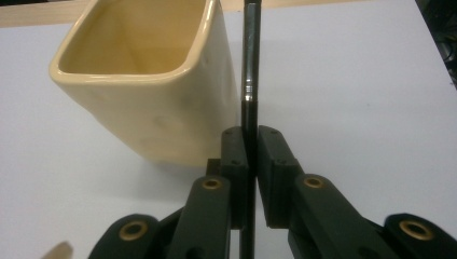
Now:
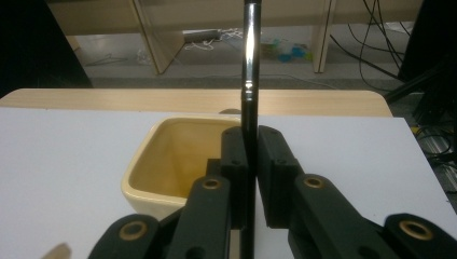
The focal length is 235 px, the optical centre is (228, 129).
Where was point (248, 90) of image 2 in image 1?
moved
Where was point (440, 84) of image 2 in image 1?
out of view
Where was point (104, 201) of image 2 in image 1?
[71, 118]
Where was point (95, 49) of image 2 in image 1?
out of view
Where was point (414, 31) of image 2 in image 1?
out of view
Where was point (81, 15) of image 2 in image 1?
out of view
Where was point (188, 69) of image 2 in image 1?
out of view
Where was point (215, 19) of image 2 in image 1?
out of view
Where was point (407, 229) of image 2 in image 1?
on the gripper
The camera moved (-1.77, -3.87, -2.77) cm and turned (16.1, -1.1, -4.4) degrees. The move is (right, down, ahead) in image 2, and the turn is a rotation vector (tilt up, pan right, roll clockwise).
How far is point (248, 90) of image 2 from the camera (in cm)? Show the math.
Same point in image 1: it moved, so can't triangulate
Depth ≈ 8.3 cm
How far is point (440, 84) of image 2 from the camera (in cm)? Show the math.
Same point in image 1: out of view, so can't triangulate
Depth ≈ 101.4 cm
